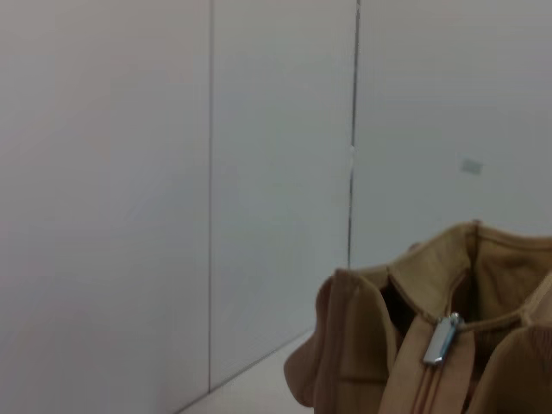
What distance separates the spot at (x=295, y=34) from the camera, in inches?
Approximately 29.2 in.
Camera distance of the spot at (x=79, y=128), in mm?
Approximately 440 mm.
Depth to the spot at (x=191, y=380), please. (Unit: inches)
Approximately 23.2 in.
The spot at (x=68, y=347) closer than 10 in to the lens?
No.
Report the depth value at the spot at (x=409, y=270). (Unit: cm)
Approximately 26.9 cm.
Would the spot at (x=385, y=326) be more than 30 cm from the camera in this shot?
No.
